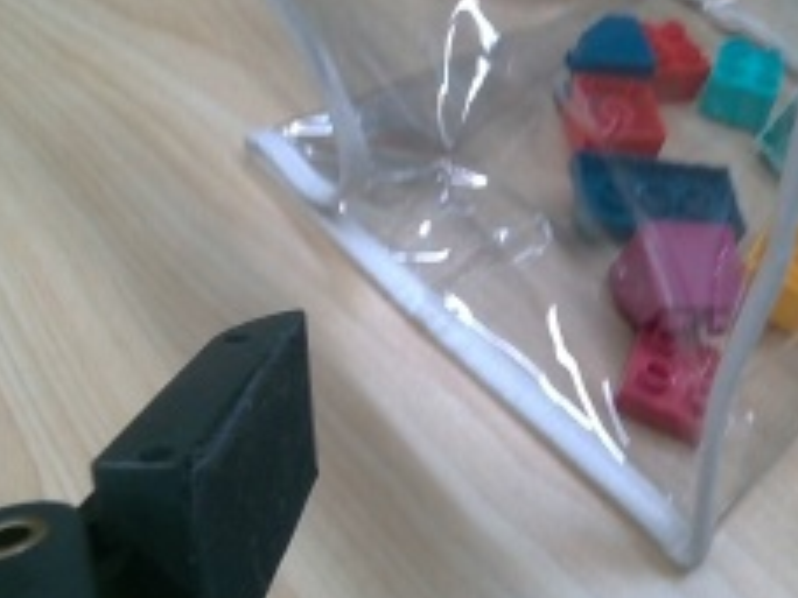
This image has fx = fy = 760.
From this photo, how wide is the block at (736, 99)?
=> approx. 2.7 cm
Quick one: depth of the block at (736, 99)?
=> approx. 32.0 cm
